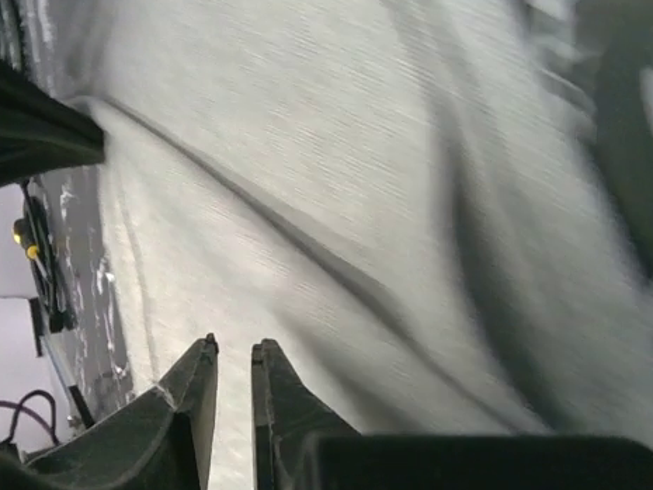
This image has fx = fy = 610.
**Depth ordering question: the spot at 27,358 in front of the spot at 181,28 relative to the camera?**
no

**Report the depth value at the spot at 231,124.**
About 0.205 m from the camera.

**How far are the spot at 406,355 and the spot at 431,478 from each other?**
Looks like 0.119 m.

**Can you tell if the spot at 406,355 is closer to the camera than the spot at 431,478?**
no

**Find the distance between the spot at 576,30 and the camera.**
Approximately 0.103 m.

**Between the spot at 181,28 and the spot at 27,358, what's the distance?**
Just about 0.708 m.

